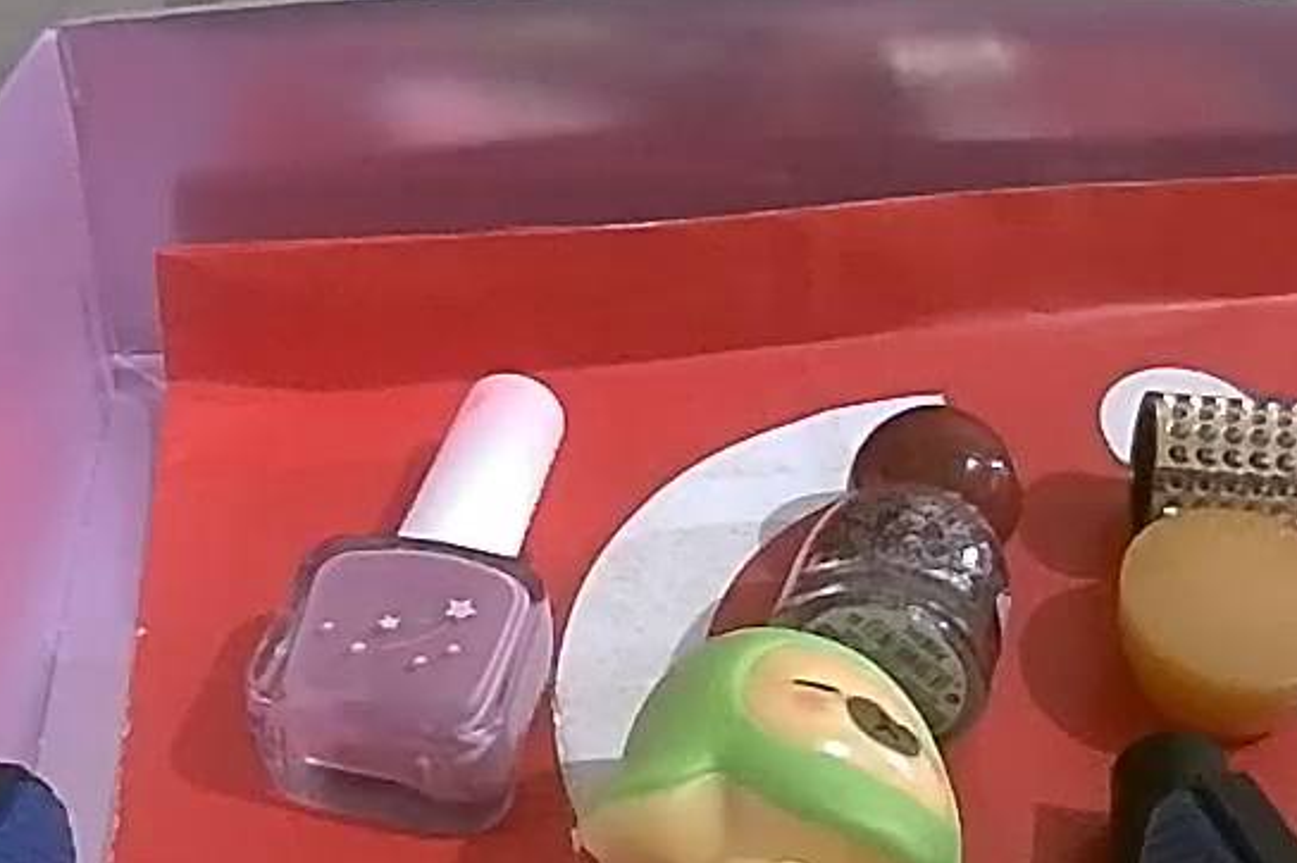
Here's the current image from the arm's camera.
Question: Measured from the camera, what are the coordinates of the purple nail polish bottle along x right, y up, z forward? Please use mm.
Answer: (-26, -39, 181)

